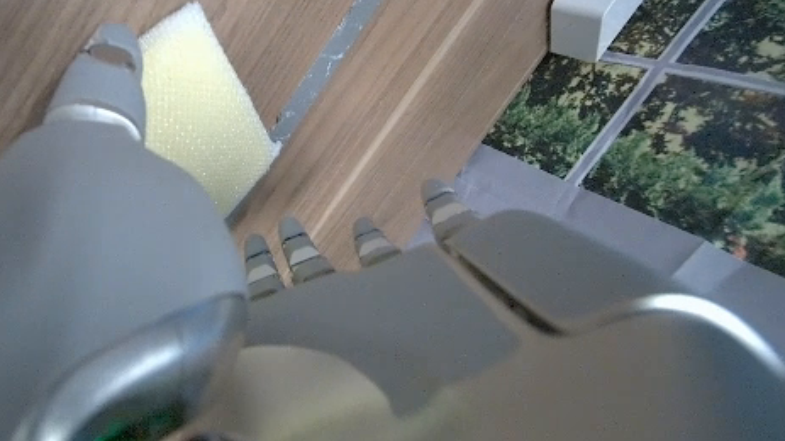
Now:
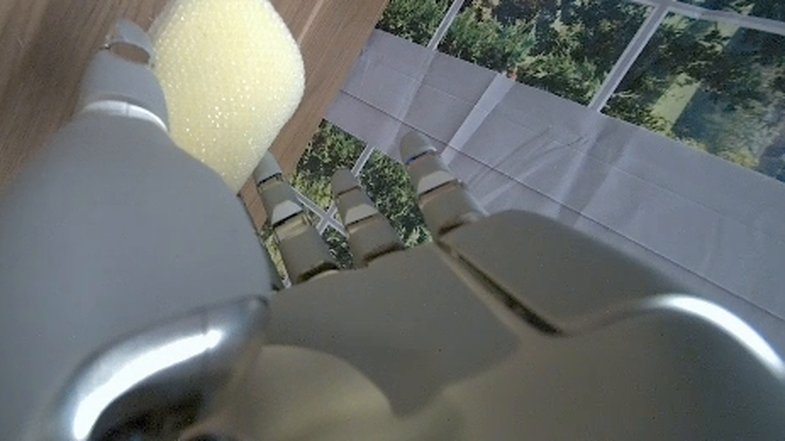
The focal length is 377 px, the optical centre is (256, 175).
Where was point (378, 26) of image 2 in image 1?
[487, 141]
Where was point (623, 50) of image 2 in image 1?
out of view
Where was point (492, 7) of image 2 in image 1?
[684, 134]
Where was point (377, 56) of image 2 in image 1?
[483, 181]
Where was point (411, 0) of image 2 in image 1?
[538, 112]
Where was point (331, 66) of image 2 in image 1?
[413, 192]
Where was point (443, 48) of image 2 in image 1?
[593, 185]
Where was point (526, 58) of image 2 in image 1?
[765, 225]
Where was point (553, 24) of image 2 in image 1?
out of view
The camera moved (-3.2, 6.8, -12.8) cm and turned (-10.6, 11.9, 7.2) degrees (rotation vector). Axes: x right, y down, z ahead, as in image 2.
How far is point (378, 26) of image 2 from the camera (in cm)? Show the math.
Match in image 1: (487, 141)
Lens distortion: small, but non-square pixels can throw off triangulation
Estimated depth ≈ 58.6 cm
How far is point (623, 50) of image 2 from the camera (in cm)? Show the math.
Match in image 1: out of view, so can't triangulate
Estimated depth ≈ 42.8 cm
